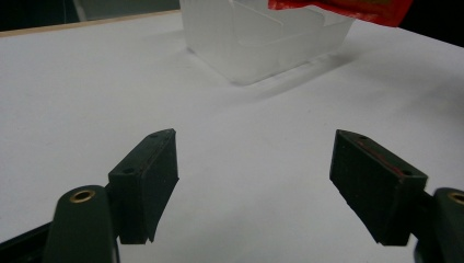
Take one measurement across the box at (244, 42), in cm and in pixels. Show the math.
True span ≈ 22.9 cm
Opposite edges: (186, 42), (341, 42)
Span in pixels = 341 - 186 = 155 px
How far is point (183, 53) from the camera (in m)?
0.32
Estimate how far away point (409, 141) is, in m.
0.23
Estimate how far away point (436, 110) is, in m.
0.28
